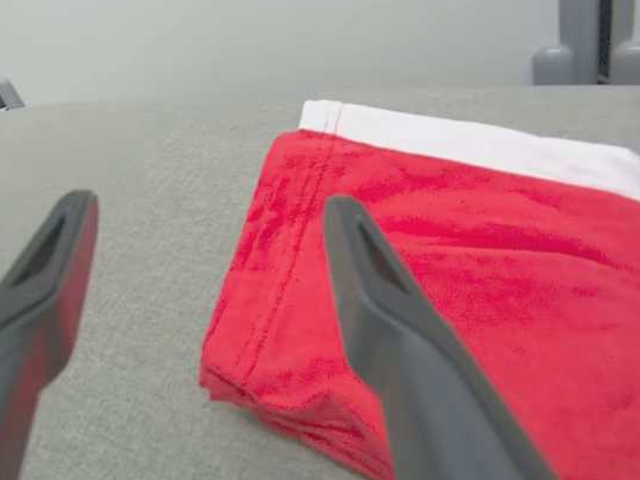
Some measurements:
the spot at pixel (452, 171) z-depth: 25.3cm
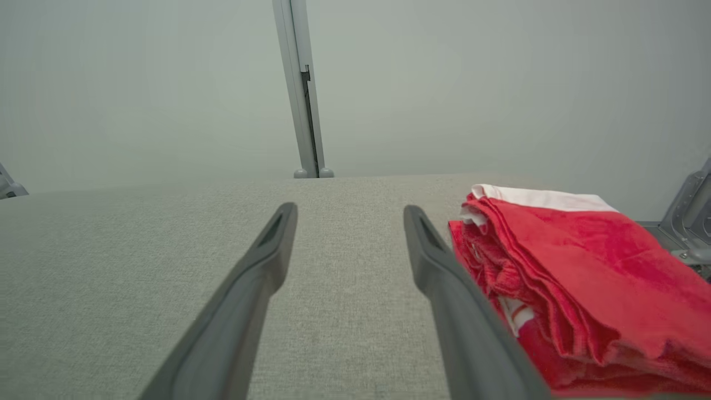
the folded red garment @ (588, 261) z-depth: 18.7cm
